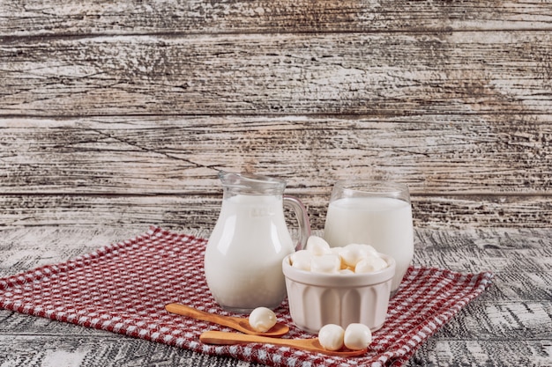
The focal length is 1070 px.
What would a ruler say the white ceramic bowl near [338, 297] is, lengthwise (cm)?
8.4 centimeters
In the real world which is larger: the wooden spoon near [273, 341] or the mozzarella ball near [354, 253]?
the wooden spoon
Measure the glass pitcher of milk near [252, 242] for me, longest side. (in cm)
12.2 centimeters
